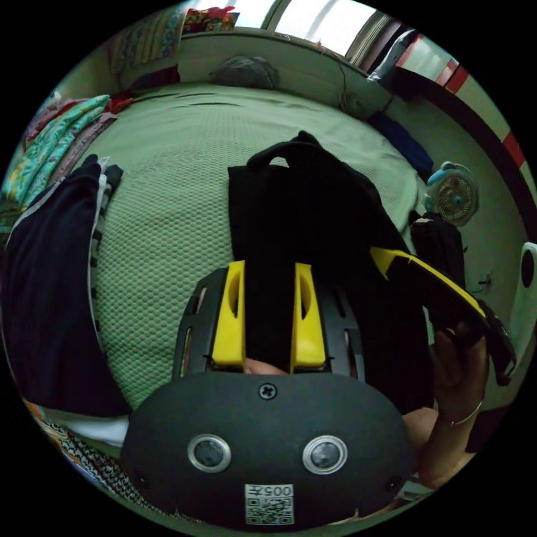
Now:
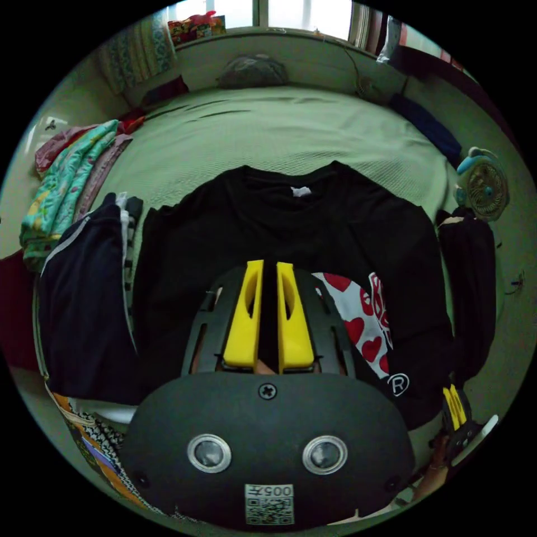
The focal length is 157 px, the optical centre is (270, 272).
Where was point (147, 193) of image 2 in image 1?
[128, 165]
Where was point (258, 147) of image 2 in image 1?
[249, 136]
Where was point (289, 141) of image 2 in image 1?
[279, 136]
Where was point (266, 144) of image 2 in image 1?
[257, 135]
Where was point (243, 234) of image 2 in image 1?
[235, 210]
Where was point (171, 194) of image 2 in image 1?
[156, 166]
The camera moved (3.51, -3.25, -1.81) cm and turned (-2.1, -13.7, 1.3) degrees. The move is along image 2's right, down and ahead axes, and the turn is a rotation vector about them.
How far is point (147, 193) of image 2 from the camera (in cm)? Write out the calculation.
In image 1: (128, 165)
Lens distortion: too large to triangulate
Estimated depth ≈ 23.0 cm
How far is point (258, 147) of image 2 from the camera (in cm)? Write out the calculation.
In image 1: (249, 136)
Lens distortion: too large to triangulate
Estimated depth ≈ 26.2 cm
